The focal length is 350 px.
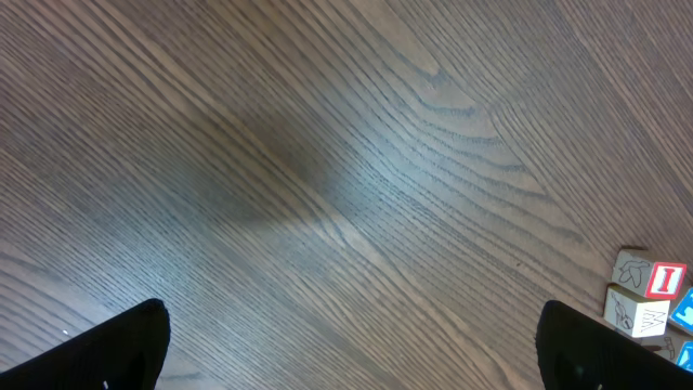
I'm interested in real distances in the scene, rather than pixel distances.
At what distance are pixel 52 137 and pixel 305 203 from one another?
0.540 ft

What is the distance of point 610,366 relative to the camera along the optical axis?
0.065 metres

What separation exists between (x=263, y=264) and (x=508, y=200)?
0.192m

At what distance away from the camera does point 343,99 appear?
0.239 metres

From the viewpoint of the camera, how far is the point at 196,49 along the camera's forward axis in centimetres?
22.0

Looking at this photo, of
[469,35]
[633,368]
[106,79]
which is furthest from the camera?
[469,35]

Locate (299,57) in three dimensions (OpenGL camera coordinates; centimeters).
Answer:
(-3.2, 9.0, -23.0)

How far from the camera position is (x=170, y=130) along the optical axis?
228mm

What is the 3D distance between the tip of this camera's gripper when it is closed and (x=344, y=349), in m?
0.203

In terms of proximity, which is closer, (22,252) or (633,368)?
(633,368)

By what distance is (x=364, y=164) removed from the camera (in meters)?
0.250

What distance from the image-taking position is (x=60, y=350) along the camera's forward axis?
6.5cm

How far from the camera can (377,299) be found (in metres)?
0.273

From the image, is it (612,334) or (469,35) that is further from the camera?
(469,35)

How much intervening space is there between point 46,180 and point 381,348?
264 millimetres

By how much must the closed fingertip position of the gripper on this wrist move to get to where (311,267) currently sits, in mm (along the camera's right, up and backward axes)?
(-26, -19, -165)

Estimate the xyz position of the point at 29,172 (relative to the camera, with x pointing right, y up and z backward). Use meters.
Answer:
(-0.202, 0.015, -0.221)

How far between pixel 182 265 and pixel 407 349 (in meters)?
0.186

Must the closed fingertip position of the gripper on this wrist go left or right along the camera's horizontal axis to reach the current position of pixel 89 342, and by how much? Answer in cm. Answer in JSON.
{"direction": "left", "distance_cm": 5.0}

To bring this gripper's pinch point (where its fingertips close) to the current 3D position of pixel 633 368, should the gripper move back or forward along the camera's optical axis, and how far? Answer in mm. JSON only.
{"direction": "back", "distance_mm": 33}

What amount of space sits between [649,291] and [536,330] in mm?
264

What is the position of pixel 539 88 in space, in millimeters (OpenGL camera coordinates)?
(141, 80, -257)

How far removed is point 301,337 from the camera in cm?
27.1

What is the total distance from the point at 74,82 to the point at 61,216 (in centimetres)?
8.6

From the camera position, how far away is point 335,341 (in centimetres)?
27.6

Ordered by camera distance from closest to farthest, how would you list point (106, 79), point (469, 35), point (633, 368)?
1. point (633, 368)
2. point (106, 79)
3. point (469, 35)
